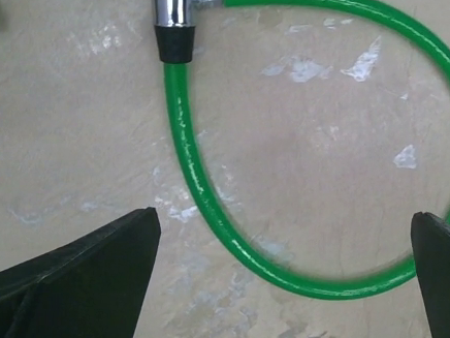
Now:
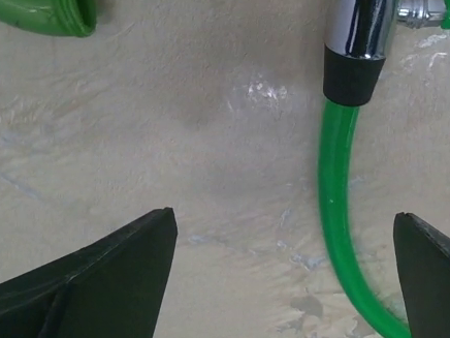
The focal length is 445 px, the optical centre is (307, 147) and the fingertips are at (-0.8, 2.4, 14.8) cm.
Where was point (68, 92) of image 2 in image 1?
out of view
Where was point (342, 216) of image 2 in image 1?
[198, 163]
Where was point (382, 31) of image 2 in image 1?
[186, 9]
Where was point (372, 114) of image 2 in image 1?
[202, 79]
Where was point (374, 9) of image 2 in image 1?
out of view
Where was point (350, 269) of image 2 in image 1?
[218, 215]
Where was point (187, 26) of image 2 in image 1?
[61, 28]
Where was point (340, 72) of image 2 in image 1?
[164, 39]
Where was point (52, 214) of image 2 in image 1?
out of view
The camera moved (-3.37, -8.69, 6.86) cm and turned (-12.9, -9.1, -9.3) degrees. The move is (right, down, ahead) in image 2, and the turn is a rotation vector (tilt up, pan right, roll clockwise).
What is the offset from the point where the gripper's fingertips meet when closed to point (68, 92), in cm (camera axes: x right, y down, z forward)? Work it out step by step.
In image 1: out of view, so can't triangulate
Estimated depth ≈ 16.7 cm
Right of the camera = (x - centre x) × depth / focal length = (68 - 307) × 16.7 / 445 = -9.0 cm
Down from the camera = (y - centre y) × depth / focal length = (92 - 147) × 16.7 / 445 = -2.1 cm
From the fingertips = (right, down, depth) - fingertips = (-9.0, -2.1, 16.7) - (-0.8, 2.4, 14.8) = (-8.2, -4.5, 1.9) cm
Between the fingers? no
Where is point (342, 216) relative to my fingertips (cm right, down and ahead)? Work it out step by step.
In image 1: (198, 163)
Lens distortion: small
Corrected for the turn = (198, 163) rotated by (12.9, 9.1, 9.3) degrees = (276, 51)
Disparity in y = 51 - 216 = -165 px
Pixels from centre = 51 - 147 = -96 px
Depth = (focal length × move down - pixels from centre × move ahead) / disparity = (445 × (-8.69) - (-96) × 6.86) / (-165) = (-3867.05 - (-658.56)) / (-165) = -3208.49 / (-165) = 19.4 cm
Right of the camera = (x - centre x) × depth / focal length = (342 - 307) × 19.4 / 445 = 1.5 cm
Down from the camera = (y - centre y) × depth / focal length = (216 - 147) × 19.4 / 445 = 3.0 cm
From the fingertips = (right, down, depth) - fingertips = (1.5, 3.0, 19.4) - (-0.8, 2.4, 14.8) = (2.3, 0.6, 4.6) cm
Between the fingers? no
